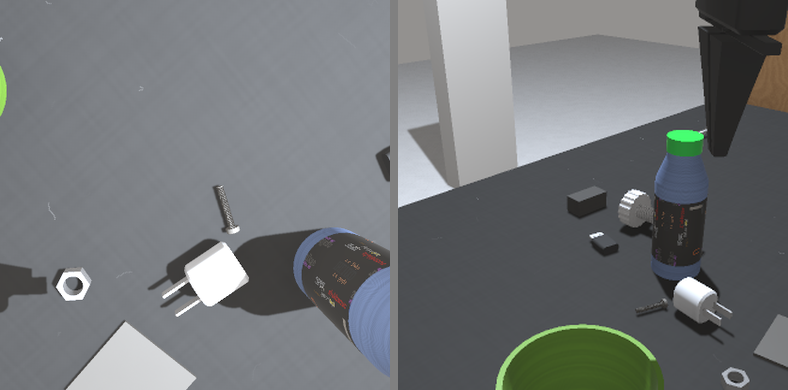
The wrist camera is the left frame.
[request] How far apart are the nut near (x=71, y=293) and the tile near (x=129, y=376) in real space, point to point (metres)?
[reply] It's about 0.060 m.
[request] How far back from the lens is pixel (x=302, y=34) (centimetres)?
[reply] That's 26.4 cm.
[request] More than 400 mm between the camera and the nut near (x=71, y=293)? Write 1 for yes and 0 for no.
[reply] 0
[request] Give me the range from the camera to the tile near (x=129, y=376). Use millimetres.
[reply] Somewhere near 278 mm.
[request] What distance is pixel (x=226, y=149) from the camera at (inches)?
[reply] 10.6 in.
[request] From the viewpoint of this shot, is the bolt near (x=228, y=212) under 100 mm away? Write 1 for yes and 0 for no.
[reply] 0
